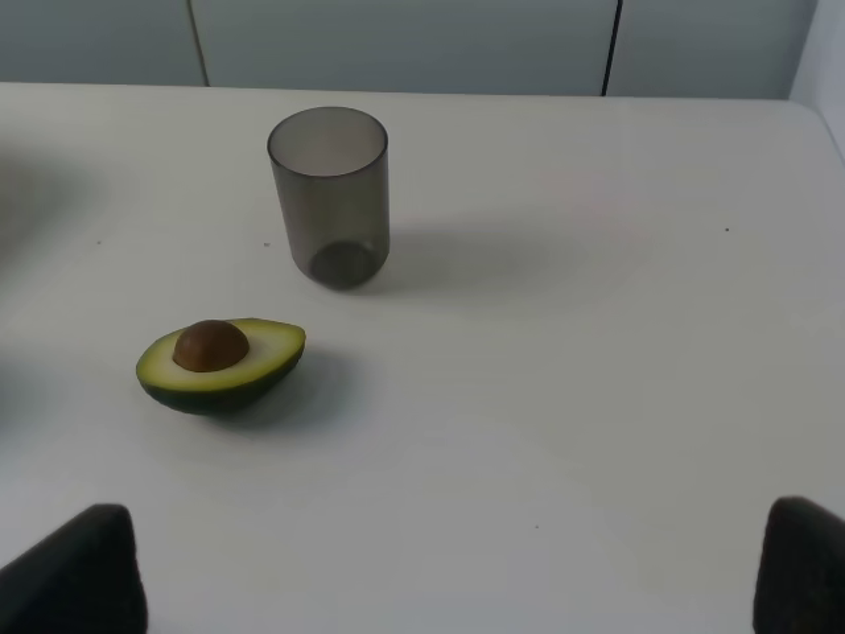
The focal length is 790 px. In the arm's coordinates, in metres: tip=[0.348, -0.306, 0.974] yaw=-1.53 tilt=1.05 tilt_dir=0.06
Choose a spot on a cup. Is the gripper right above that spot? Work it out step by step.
Cup: pixel (329, 194)
Where the gripper would land: below the image
Gap right in the image ~ -0.061 m
Gap up in the image ~ 0.279 m
Image right, in the arm's axes = (cos(yaw), sin(yaw)) = (cos(-1.53), sin(-1.53)) = (0.041, -0.999)
Image up, in the arm's axes = (-sin(yaw), cos(yaw)) = (0.999, 0.041)
Move = gap right * image right + gap up * image up = -0.061 * (0.041, -0.999) + 0.279 * (0.999, 0.041) = (0.276, 0.072) m
Target = tip + move = (0.348, -0.306) + (0.276, 0.072) = (0.624, -0.234) m
Length of the move = sqrt(0.276**2 + 0.072**2) = 0.285 m
Lined up (within 0.02 m)? 0.285 >= 0.02, so no
